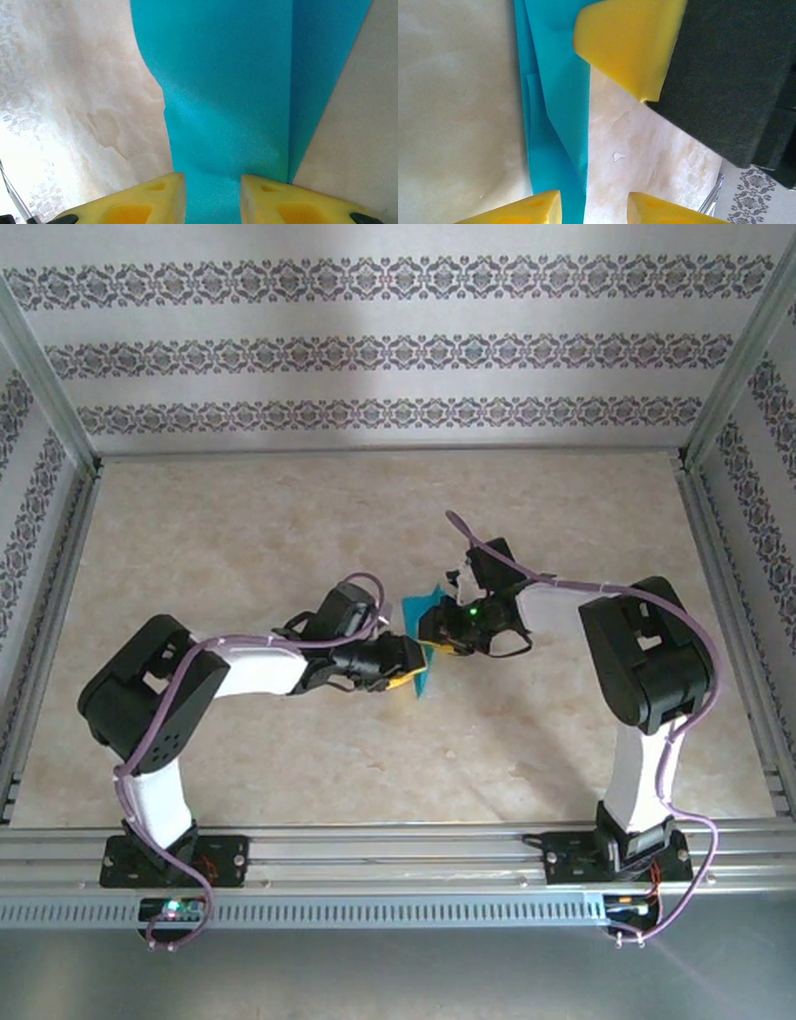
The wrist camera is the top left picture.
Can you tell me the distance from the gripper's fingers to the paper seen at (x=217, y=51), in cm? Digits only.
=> 4.6
